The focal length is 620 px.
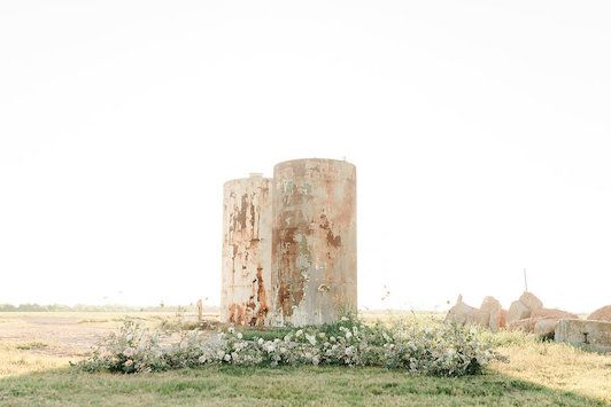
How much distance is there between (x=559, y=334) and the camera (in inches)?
455

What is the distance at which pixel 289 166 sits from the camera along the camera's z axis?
45.2 feet

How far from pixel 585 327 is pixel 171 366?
751 cm

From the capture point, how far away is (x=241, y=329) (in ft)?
43.4

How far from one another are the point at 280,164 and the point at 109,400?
8.93 meters

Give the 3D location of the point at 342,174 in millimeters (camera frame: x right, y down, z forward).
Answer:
(822, -631, 13780)

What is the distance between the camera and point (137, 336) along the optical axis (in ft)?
26.4

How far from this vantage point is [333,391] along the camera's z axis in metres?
6.19

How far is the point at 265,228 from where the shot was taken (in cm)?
1628

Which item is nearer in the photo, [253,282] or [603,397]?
[603,397]

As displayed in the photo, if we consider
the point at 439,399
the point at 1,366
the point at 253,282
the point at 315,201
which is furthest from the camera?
the point at 253,282

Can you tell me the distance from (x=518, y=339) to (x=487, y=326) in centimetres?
393

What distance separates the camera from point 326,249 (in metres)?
13.2

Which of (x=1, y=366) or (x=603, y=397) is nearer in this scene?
(x=603, y=397)

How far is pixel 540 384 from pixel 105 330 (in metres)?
13.1

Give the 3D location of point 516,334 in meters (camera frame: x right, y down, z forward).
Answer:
(4.12, 2.56, 12.19)

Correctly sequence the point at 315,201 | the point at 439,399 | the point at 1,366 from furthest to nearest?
the point at 315,201, the point at 1,366, the point at 439,399

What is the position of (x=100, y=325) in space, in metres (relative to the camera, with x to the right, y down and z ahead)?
(-6.92, 4.11, 21.01)

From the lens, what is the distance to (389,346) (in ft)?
26.4

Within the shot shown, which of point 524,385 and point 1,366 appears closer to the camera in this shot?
point 524,385

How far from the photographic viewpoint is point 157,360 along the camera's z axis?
7807 mm

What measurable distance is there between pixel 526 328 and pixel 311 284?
187 inches

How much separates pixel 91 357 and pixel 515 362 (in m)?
5.89
